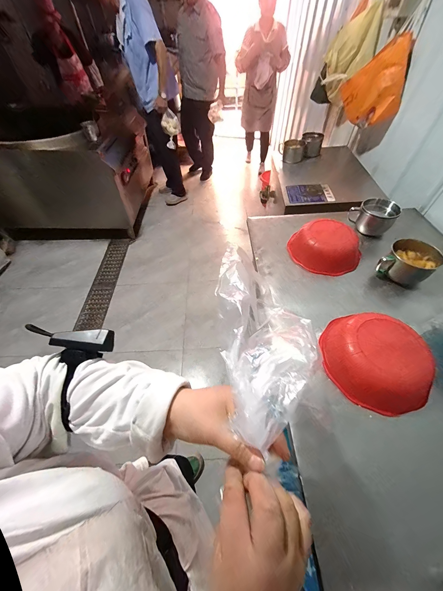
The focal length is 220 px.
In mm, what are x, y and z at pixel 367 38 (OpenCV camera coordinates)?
(836, -1472, 1269)

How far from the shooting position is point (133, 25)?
5.588 feet

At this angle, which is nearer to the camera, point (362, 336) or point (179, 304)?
point (362, 336)

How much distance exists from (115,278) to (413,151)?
2139mm

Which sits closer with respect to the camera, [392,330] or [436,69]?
[392,330]

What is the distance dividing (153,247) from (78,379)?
192.3 cm

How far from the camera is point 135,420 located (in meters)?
0.22

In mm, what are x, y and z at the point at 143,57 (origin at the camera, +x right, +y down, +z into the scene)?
(-662, -2007, 1868)

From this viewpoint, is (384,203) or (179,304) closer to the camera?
(384,203)

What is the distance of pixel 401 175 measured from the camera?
1184 mm

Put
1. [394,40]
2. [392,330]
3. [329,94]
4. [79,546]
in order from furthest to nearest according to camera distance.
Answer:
1. [329,94]
2. [394,40]
3. [392,330]
4. [79,546]

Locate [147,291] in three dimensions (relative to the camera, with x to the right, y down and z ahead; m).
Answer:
(-0.615, -0.035, 1.844)

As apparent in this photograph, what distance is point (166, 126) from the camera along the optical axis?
81.01 inches

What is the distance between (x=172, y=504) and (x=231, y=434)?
27.5cm

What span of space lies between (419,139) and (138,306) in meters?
1.95

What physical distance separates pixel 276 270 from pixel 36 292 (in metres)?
2.08

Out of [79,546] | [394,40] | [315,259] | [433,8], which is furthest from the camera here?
[394,40]

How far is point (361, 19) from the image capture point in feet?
4.11

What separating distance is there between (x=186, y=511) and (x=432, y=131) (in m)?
1.63

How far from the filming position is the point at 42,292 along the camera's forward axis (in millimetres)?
1885

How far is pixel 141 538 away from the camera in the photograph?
0.724ft

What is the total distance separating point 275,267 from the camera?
0.84m

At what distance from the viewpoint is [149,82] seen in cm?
202.5
